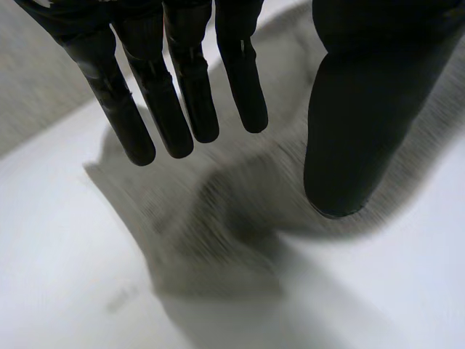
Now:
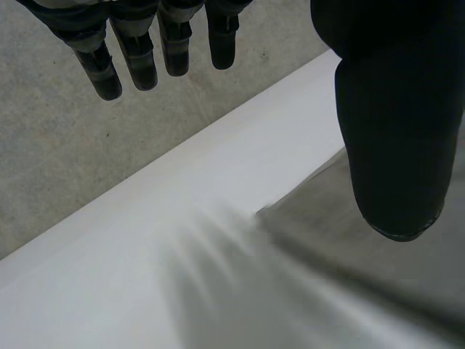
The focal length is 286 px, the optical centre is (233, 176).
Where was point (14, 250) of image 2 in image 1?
out of view
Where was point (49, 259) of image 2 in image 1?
[20, 172]
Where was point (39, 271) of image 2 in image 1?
[13, 181]
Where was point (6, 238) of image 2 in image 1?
out of view
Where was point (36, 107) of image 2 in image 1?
out of view
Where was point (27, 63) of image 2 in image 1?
out of view
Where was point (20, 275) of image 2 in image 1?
out of view
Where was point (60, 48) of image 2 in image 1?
out of view
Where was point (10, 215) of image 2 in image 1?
out of view
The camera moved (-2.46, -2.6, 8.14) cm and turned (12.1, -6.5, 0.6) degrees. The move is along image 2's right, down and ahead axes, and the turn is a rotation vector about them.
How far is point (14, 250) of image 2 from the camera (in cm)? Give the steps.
In image 1: out of view, so can't triangulate
Depth: about 57.0 cm
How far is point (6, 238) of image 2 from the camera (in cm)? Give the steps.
In image 1: out of view, so can't triangulate
Depth: about 56.2 cm
